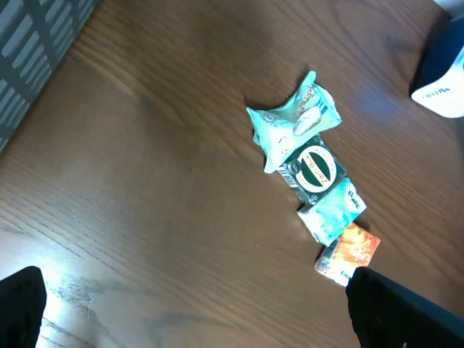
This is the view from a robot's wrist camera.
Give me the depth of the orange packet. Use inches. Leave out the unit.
15.0
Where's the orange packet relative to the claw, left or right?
right
